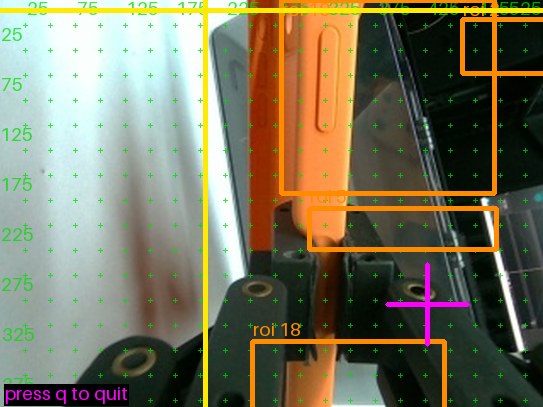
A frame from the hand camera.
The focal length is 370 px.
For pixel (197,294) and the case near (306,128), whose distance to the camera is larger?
The more distant is pixel (197,294).
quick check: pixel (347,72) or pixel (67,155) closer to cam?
Pixel (347,72) is nearer the lens.
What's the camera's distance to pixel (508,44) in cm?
It's roughly 114.1 cm from the lens.
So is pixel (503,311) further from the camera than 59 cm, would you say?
Yes.
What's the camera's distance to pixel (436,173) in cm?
I'd say 31.3 cm.
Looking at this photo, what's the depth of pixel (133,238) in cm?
About 13.7 cm from the camera.
